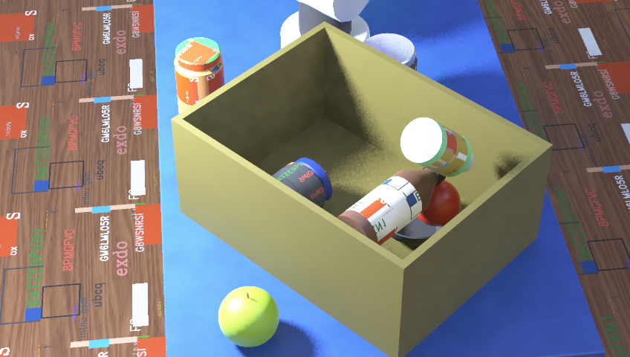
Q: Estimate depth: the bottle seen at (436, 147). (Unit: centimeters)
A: 159 cm
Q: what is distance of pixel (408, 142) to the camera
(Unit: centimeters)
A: 161 cm
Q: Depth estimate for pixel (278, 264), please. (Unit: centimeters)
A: 168 cm
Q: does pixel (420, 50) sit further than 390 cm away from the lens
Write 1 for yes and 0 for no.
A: 0
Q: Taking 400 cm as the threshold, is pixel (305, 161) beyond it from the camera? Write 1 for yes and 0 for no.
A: 0
